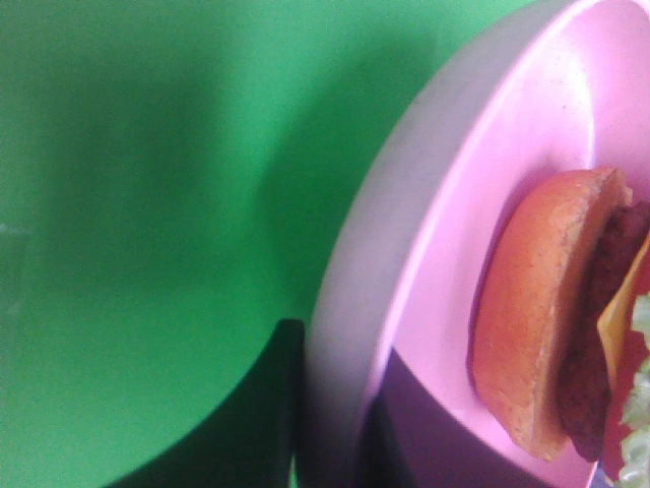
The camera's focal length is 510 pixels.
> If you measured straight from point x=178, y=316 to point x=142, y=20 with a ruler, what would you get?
Approximately 78 mm.
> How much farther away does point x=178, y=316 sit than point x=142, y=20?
Approximately 21 mm.
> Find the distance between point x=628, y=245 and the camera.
Approximately 155 mm.
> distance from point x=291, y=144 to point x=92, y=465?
Approximately 105 mm.
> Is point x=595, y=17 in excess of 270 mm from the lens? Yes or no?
No.
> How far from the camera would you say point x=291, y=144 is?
Approximately 155 mm.
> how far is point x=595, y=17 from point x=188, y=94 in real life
Approximately 107 mm.
